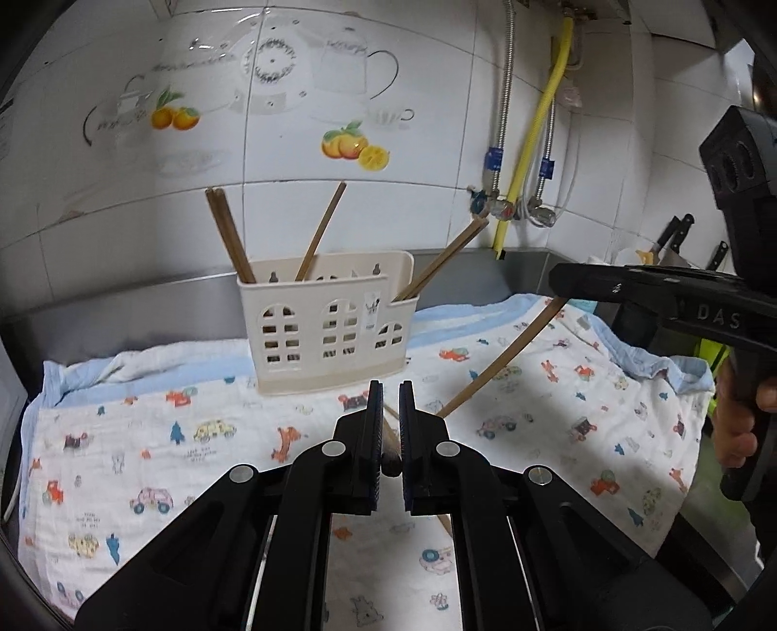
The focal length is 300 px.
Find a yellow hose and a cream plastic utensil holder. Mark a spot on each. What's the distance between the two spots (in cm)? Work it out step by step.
Yellow hose: at (538, 124), depth ~ 39.5 cm
Cream plastic utensil holder: at (333, 329), depth ~ 30.4 cm
Gap across the image ~ 46.6 cm
Depth gap = 39.5 - 30.4 = 9.1 cm
Total distance = sqrt(gap across the image**2 + depth gap**2) = sqrt(46.6**2 + 9.1**2) = 47.5 cm
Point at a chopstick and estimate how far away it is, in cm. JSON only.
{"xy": [217, 200], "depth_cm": 17.7}
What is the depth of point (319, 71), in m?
0.277
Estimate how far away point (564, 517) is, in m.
0.051
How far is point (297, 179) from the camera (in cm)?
34.4
